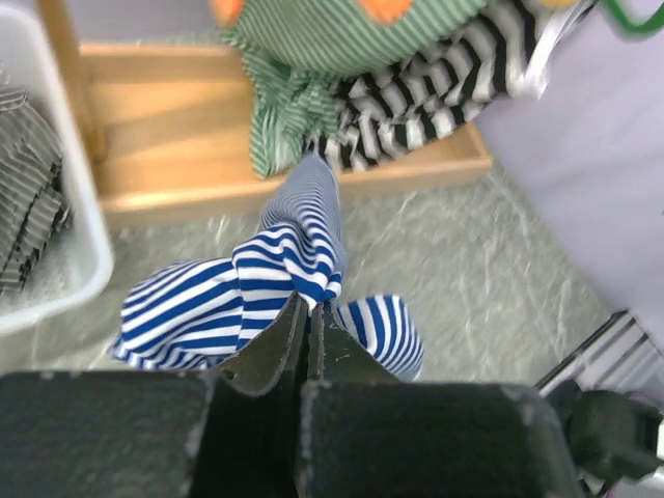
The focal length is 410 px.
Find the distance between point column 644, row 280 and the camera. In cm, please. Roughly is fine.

Estimated at 62 centimeters.

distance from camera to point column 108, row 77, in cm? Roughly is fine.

It's 53 centimeters away.

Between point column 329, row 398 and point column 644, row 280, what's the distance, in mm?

roughly 762 millimeters

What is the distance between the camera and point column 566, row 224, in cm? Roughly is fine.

68 centimeters or so.

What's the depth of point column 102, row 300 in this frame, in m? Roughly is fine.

The depth is 0.44 meters.

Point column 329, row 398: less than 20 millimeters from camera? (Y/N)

N

